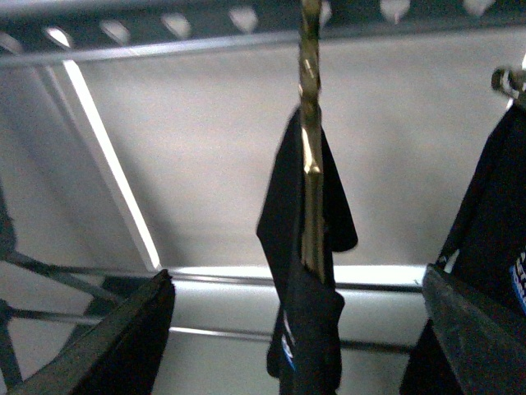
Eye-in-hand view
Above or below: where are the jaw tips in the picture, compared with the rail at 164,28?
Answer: below
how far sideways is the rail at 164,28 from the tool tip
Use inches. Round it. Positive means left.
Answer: +4
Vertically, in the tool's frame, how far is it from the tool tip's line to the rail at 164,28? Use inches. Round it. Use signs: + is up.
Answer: +2
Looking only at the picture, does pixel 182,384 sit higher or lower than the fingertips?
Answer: lower
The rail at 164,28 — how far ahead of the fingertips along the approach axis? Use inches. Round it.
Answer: 9
